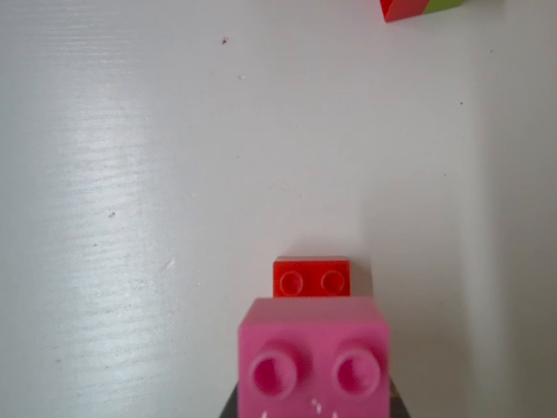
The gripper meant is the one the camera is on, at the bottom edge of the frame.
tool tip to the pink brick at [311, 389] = 25 millimetres
